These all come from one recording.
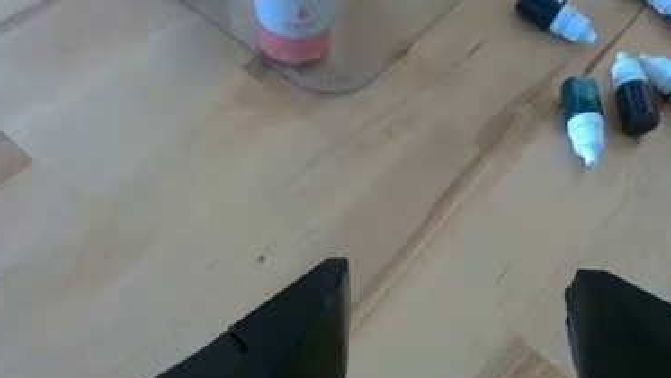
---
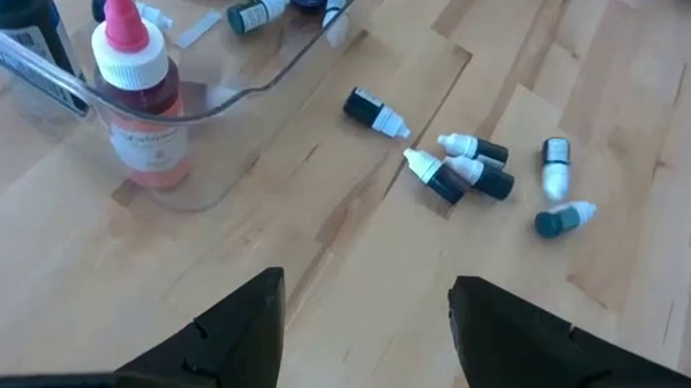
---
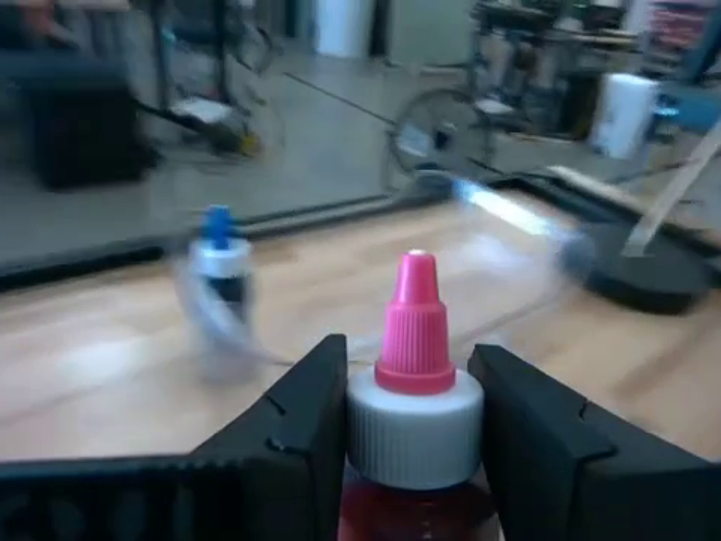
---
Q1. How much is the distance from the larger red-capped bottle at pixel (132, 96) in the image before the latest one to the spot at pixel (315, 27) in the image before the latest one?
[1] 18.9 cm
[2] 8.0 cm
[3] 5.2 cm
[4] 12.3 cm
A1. 1

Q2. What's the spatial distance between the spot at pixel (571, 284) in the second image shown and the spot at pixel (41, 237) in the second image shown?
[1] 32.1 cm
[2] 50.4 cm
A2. 1

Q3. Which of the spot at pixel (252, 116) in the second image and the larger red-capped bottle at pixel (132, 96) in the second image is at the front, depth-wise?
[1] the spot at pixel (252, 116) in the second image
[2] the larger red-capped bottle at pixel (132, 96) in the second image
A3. 2

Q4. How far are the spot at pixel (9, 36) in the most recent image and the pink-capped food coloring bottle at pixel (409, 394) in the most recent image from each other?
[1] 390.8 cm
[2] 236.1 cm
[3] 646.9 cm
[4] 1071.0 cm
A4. 1

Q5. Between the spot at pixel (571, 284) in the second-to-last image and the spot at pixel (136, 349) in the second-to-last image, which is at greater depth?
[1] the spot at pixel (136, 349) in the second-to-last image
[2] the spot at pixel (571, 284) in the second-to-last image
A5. 2

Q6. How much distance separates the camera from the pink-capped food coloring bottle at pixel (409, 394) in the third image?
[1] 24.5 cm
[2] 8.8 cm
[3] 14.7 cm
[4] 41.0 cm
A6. 2

